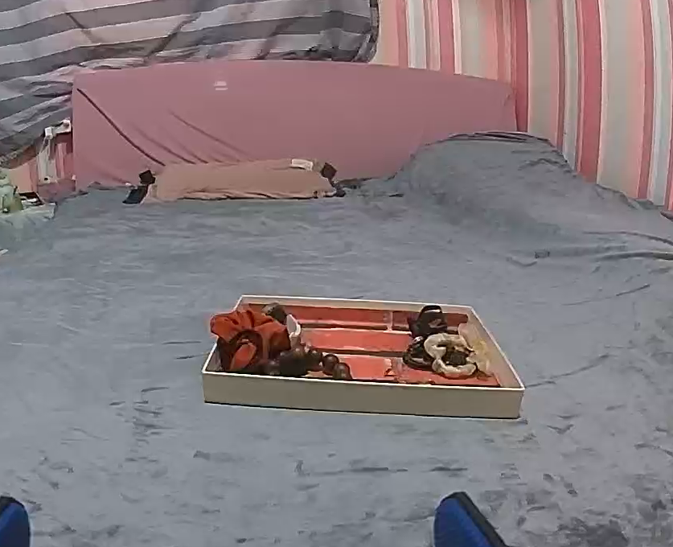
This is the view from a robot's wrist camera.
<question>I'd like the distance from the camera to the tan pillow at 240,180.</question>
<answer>In camera coordinates, the tan pillow at 240,180 has a depth of 1852 mm.</answer>
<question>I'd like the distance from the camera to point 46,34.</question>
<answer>In camera coordinates, point 46,34 has a depth of 1718 mm.</answer>
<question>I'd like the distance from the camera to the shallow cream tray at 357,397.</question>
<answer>In camera coordinates, the shallow cream tray at 357,397 has a depth of 474 mm.</answer>
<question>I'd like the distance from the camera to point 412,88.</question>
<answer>In camera coordinates, point 412,88 has a depth of 2124 mm.</answer>
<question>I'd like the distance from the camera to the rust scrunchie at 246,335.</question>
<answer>In camera coordinates, the rust scrunchie at 246,335 has a depth of 535 mm.</answer>
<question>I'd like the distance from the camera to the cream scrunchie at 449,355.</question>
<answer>In camera coordinates, the cream scrunchie at 449,355 has a depth of 576 mm.</answer>
